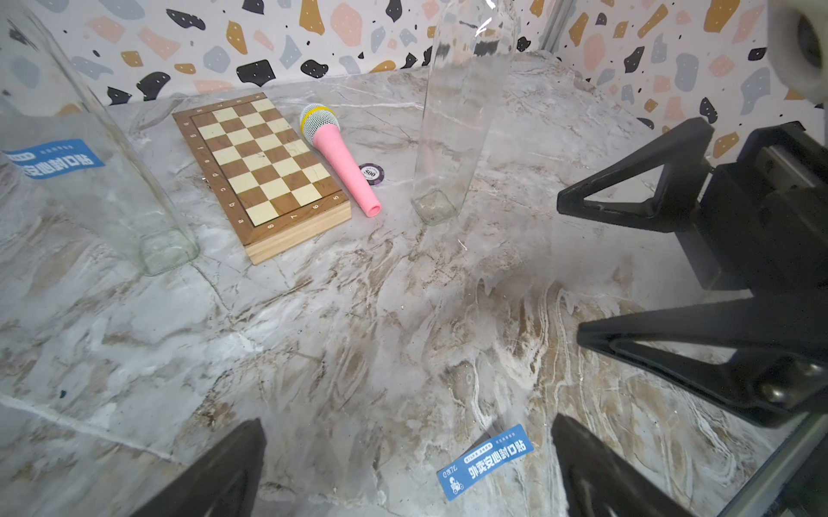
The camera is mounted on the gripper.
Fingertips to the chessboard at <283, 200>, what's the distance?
Close to 29.1 cm.

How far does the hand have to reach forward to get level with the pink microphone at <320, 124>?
I'd say 35.0 cm.

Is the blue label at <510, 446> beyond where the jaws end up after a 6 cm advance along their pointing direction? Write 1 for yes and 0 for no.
1

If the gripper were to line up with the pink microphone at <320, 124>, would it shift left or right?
Left.

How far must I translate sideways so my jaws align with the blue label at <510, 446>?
8.7 cm right, roughly.

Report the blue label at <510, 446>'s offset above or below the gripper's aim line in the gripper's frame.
Move 15.1 cm down.

